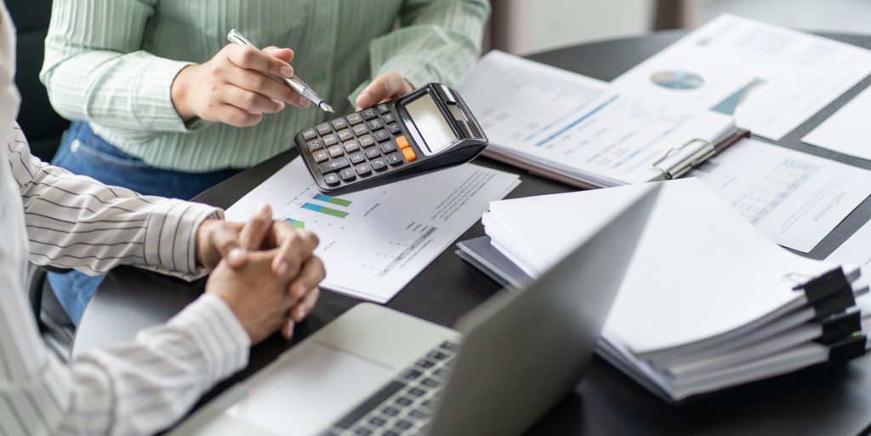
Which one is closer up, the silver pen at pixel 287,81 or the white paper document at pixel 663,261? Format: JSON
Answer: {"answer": "white paper document"}
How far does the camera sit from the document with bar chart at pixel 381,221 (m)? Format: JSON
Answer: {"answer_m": 1.33}
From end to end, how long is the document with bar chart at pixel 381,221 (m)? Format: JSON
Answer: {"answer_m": 0.27}
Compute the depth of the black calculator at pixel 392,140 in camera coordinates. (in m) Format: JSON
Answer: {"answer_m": 1.35}
